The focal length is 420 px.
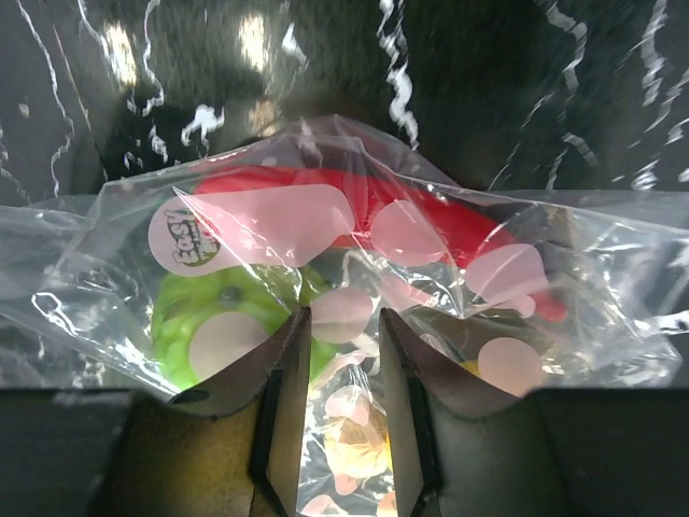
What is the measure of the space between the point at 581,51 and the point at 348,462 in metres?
0.180

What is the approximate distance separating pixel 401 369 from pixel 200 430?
0.056 meters

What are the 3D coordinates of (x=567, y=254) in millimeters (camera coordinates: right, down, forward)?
(87, -3, 166)

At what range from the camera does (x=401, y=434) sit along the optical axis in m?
0.094

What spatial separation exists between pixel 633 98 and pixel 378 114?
84 millimetres

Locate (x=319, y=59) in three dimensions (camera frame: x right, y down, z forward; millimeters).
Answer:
(-10, -71, 146)

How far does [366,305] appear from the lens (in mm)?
161

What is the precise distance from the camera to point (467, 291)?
162 mm

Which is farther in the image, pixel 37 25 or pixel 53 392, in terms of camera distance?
pixel 37 25

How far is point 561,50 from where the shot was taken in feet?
0.434

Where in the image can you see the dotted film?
[269, 221]

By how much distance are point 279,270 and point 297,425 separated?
0.190 ft

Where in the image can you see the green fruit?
(183, 318)

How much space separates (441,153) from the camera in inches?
6.23

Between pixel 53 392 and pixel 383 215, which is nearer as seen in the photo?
pixel 53 392

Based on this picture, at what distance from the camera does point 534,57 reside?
135mm

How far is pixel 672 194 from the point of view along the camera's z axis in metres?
0.152

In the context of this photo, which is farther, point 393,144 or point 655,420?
point 393,144

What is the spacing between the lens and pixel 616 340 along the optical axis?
186 mm
